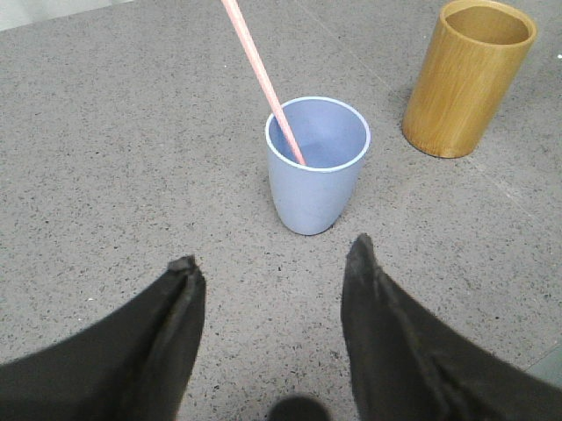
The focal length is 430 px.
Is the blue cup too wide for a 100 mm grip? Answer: No.
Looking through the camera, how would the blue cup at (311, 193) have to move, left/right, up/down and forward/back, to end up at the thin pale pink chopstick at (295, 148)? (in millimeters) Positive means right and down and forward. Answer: [-11, -35, 22]
